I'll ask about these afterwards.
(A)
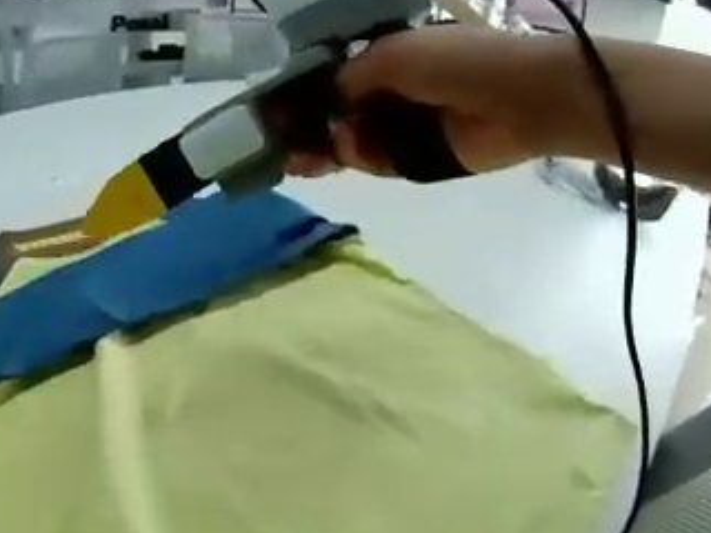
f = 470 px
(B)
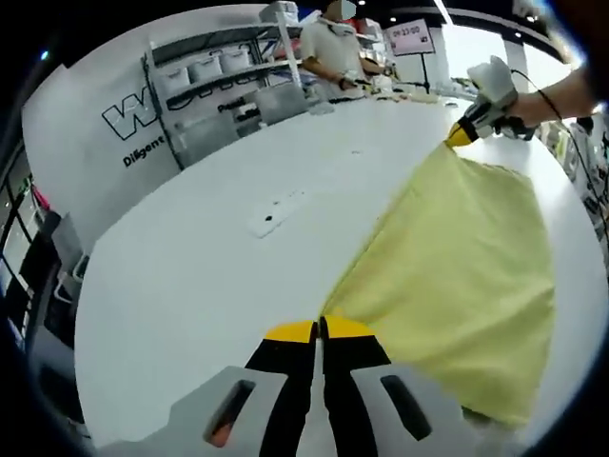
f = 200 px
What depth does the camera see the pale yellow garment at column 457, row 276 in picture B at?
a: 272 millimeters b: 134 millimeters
b
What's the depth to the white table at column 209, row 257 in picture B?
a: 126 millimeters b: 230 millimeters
b
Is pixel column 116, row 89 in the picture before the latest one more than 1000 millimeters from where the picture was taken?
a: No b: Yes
b
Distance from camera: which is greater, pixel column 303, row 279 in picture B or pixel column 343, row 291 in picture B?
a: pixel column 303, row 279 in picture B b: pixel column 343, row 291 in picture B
a
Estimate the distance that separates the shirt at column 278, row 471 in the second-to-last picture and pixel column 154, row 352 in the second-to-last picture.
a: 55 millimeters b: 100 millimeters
b
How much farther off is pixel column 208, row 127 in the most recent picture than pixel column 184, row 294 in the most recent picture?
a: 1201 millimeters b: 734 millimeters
a
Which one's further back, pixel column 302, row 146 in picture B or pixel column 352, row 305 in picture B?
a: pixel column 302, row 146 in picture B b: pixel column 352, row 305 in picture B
a
